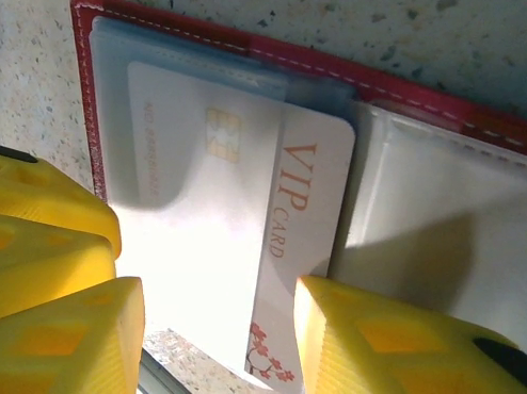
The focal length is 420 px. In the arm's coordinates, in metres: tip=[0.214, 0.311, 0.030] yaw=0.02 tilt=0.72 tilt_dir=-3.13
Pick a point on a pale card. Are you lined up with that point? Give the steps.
Pale card: pixel (222, 202)
Spot straight below the gripper: (255, 265)
Gap right in the image ~ -0.011 m
Gap up in the image ~ 0.014 m
Image right, in the arm's axes = (cos(yaw), sin(yaw)) = (cos(0.02), sin(0.02)) = (1.000, 0.020)
Image up, in the arm's axes = (-sin(yaw), cos(yaw)) = (-0.020, 1.000)
Move = gap right * image right + gap up * image up = -0.011 * (1.000, 0.020) + 0.014 * (-0.020, 1.000) = (-0.011, 0.014) m
Goal = tip + move = (0.214, 0.311) + (-0.011, 0.014) = (0.203, 0.325) m
Distance to move = sqrt((-0.011)**2 + 0.014**2) = 0.018 m
Lined up (within 0.02 m)? 0.018 < 0.02, so yes
